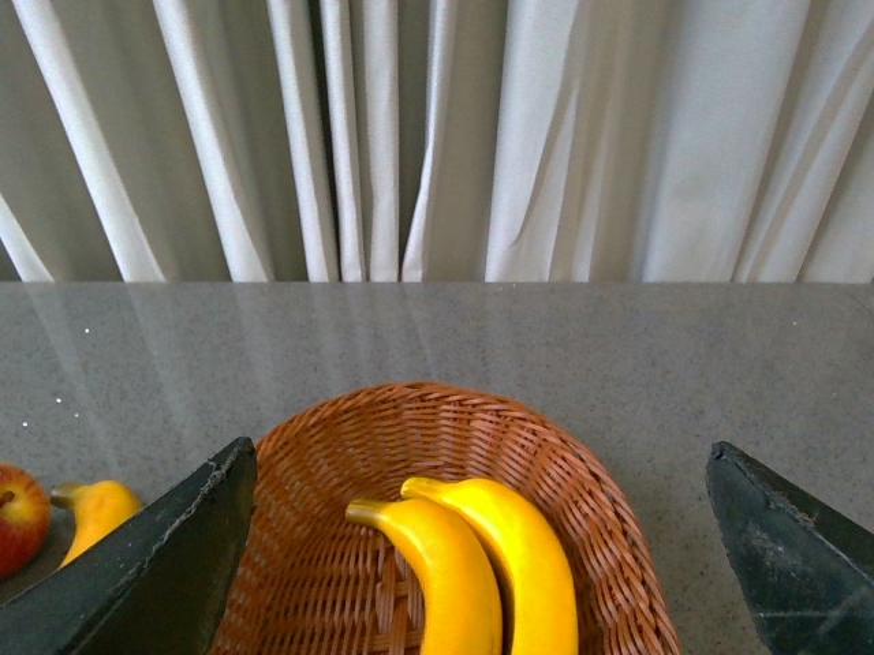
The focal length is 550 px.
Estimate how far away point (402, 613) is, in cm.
30.1
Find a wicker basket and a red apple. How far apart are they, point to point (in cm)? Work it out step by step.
Wicker basket: pixel (322, 586), depth ≈ 31.6 cm
Red apple: pixel (25, 511), depth ≈ 33.8 cm
Offset in the image plane ≈ 19.5 cm
Depth offset = 33.8 - 31.6 = 2.2 cm
Distance = √(offset in the image plane² + depth offset²) = √(19.5² + 2.2²) = 19.6 cm
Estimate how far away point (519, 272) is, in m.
0.63
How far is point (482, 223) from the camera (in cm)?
62.0
